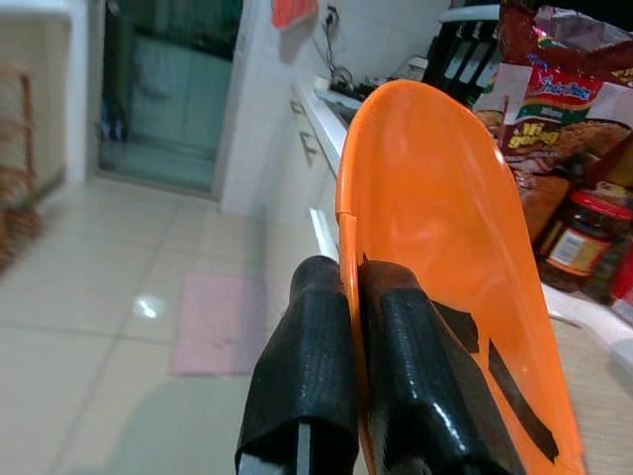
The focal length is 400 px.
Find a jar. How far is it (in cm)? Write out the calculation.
Position in the image: (591, 223)
Opposite edges: (557, 287), (606, 201)
Size in the image = sqrt((606 - 557)^2 + (287 - 201)^2) = 99 px
True size: about 11.0 cm
Distance = focal length * true size / size in the image = 400 * 11.0 / 99 = 44.4 cm
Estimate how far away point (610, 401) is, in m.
0.300
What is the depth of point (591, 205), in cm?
43.7
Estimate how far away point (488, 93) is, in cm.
43.7
